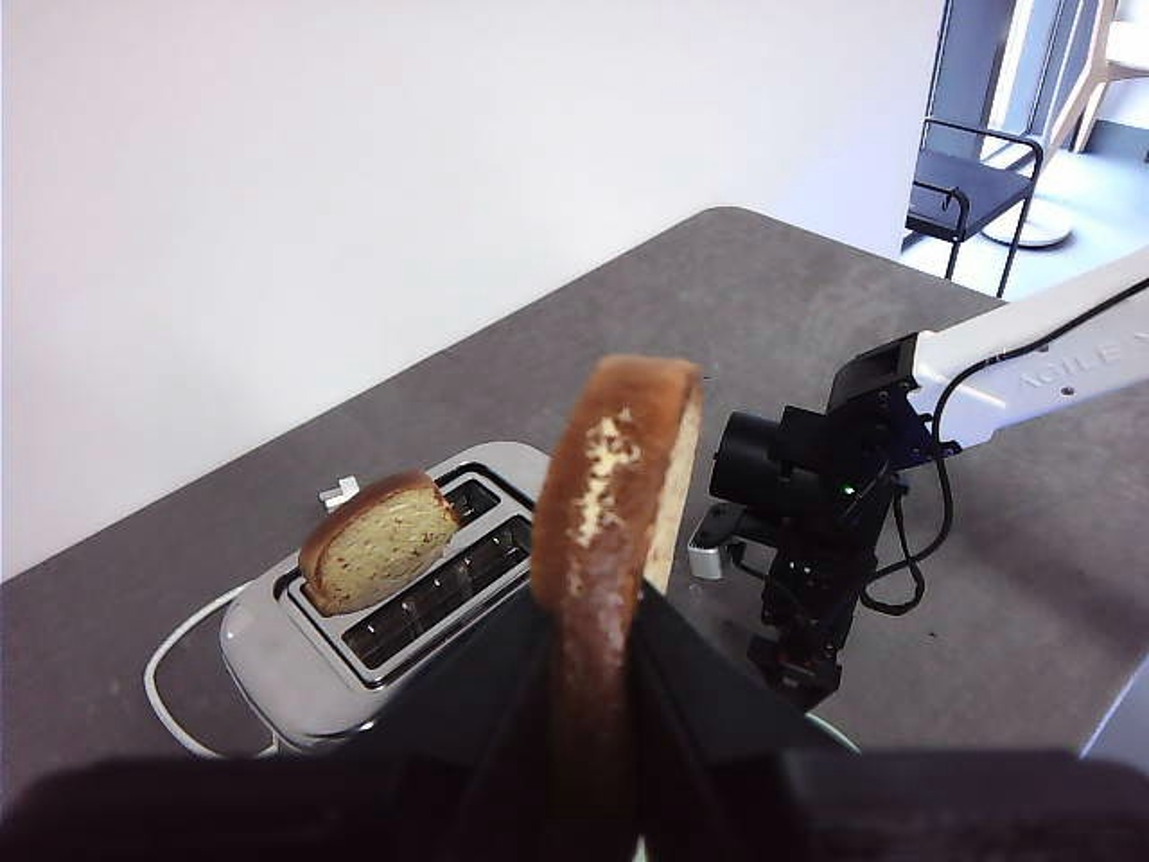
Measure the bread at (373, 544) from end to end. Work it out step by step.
Physical size ≈ 10.5 cm
Opposite edges: (306, 595), (440, 495)
Size in pixels = sqrt((440 - 306)^2 + (595 - 495)^2) = 167 px
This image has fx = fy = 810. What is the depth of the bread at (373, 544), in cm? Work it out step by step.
Depth = focal length * physical size / size in pixels = 810 * 10.5 / 167 = 50.9 cm
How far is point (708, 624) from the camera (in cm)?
70.4
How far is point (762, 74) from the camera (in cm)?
125.2
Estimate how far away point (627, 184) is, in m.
1.157
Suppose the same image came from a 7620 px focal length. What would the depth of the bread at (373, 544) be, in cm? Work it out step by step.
Depth = focal length * physical size / size in pixels = 7620 * 10.5 / 167 = 479.1 cm
